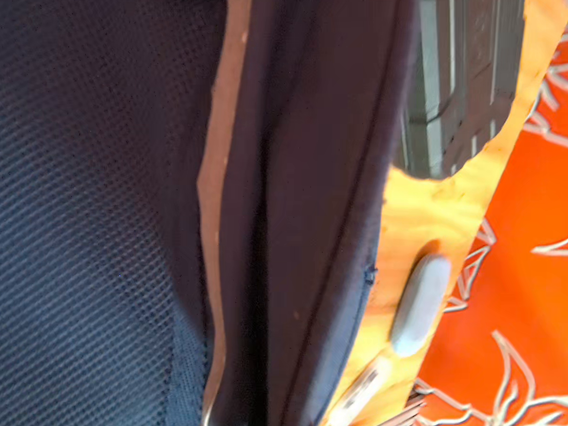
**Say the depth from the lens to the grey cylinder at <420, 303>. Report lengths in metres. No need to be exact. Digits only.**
0.48

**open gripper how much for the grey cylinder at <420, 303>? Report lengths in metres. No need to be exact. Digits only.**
0.06

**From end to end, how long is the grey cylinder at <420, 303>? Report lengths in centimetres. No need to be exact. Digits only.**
17

